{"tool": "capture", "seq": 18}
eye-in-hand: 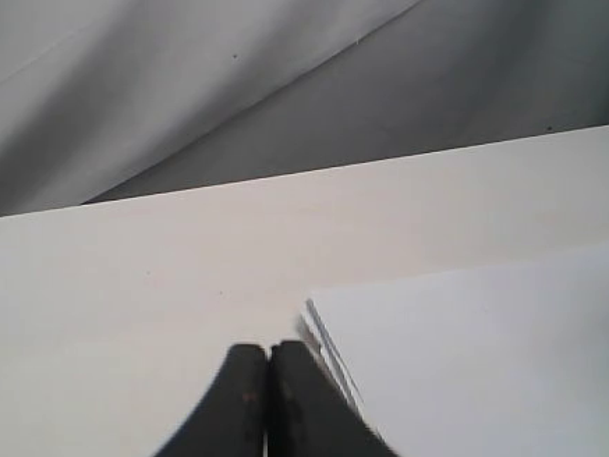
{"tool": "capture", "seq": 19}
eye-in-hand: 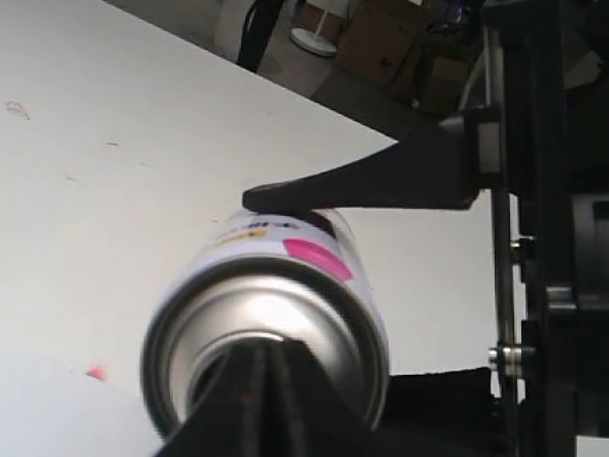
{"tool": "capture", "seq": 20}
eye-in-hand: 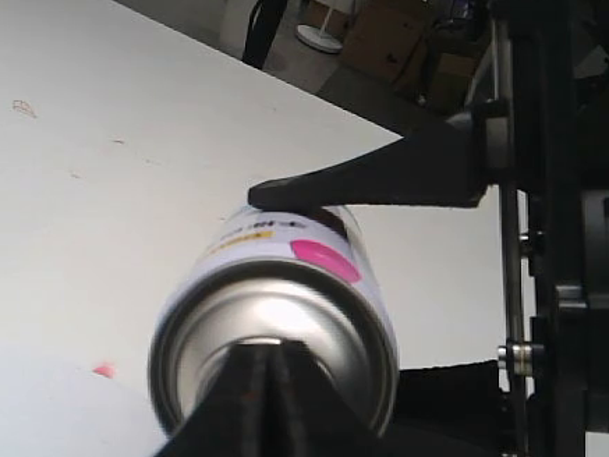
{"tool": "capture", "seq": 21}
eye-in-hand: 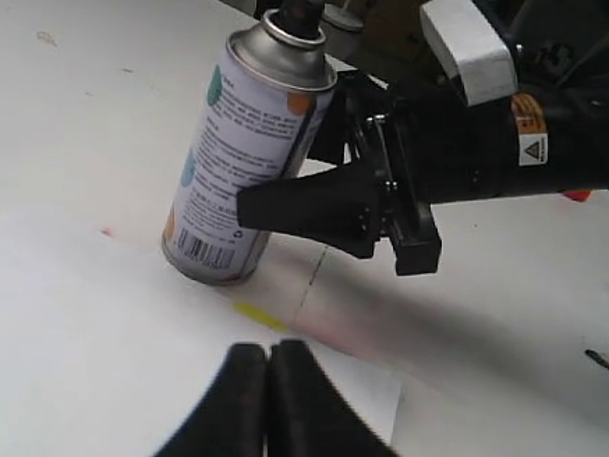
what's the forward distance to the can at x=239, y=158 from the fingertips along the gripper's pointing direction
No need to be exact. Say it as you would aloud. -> nine inches
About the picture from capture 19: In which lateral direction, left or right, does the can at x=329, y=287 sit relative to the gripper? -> right
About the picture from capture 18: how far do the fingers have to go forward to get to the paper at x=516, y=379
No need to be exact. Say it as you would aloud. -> ten inches
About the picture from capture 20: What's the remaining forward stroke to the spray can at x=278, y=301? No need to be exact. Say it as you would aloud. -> one inch
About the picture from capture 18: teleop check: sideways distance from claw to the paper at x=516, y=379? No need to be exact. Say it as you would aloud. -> right six inches
